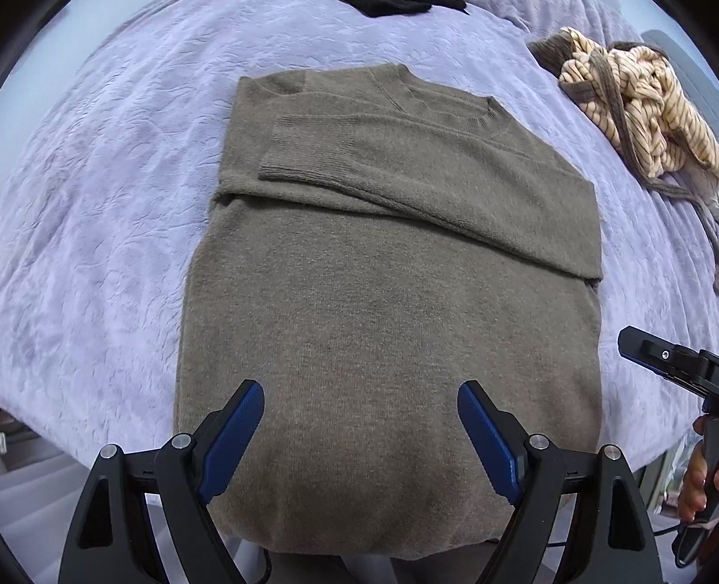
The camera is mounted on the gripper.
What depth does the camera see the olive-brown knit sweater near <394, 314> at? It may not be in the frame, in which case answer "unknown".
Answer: 20.8 cm
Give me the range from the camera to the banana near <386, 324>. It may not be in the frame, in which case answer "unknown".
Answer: unknown
